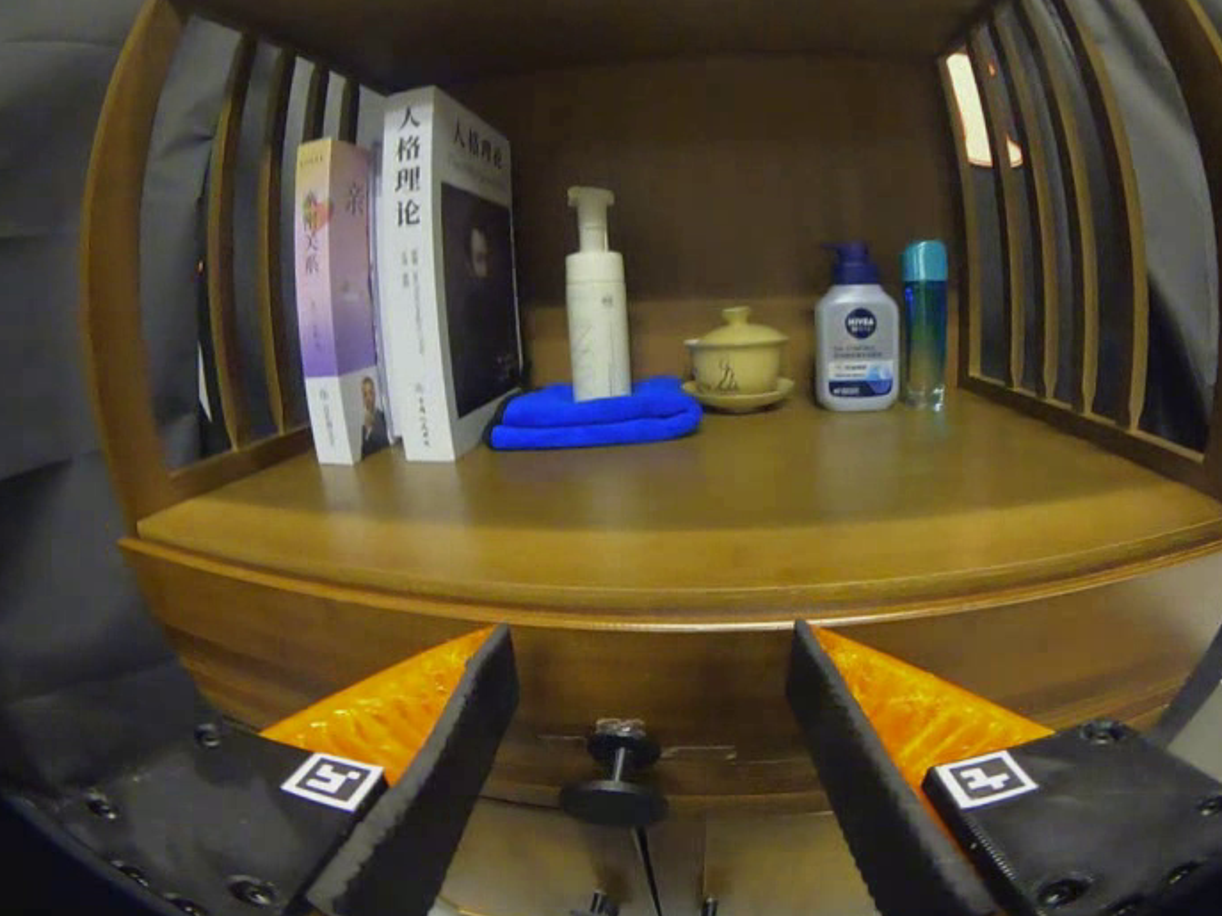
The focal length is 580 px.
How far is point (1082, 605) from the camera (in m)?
0.150
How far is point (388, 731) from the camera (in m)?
0.088
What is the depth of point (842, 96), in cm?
44.3
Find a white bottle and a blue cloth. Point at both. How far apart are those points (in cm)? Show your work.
White bottle: pixel (589, 269), depth ~ 39.7 cm
Blue cloth: pixel (653, 415), depth ~ 36.1 cm
Difference in the image plane ~ 12.5 cm
Depth difference = 39.7 - 36.1 = 3.6 cm
Total distance = sqrt(difference in the image plane**2 + depth difference**2) = sqrt(12.5**2 + 3.6**2) = 13.0 cm
